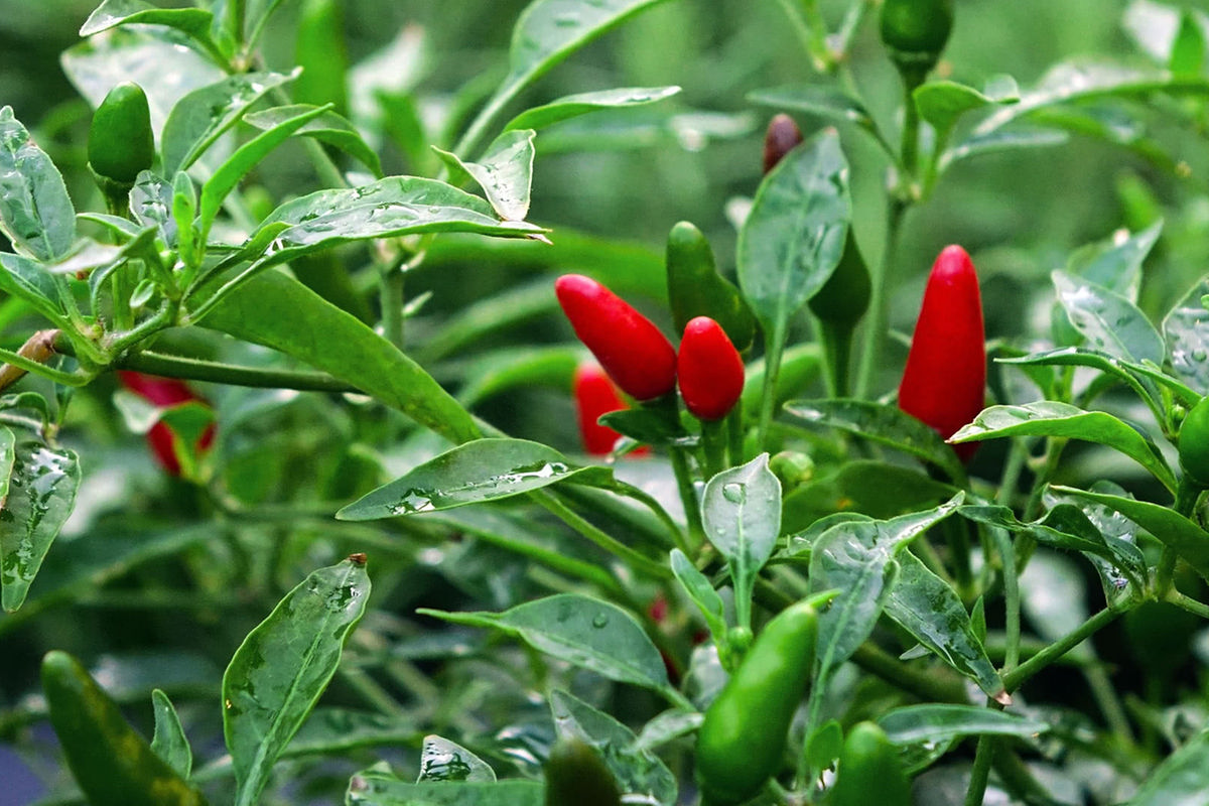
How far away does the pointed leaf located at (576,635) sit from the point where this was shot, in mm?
249 millimeters or so.
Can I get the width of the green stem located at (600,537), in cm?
About 0.2 centimeters.
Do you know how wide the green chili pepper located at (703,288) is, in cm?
roughly 0.9 centimeters
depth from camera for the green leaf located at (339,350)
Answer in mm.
Approximately 267 millimeters.
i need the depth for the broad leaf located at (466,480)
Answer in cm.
I'd estimate 25.9 centimeters.
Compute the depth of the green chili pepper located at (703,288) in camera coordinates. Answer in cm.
About 28.0 centimeters.
